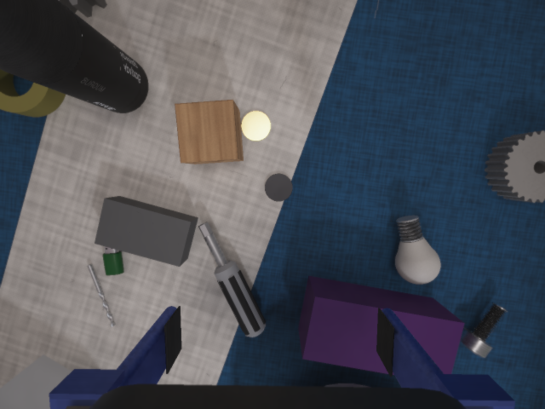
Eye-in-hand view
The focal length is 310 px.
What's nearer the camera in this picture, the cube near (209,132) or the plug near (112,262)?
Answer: The cube.
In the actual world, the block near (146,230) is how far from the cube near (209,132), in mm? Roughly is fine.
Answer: 90 mm.
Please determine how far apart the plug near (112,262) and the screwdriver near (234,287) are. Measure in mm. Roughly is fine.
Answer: 102 mm.
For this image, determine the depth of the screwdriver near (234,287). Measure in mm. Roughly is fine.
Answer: 237 mm.
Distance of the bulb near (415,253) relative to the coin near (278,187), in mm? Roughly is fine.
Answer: 114 mm.
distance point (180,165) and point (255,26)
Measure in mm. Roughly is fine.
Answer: 123 mm.
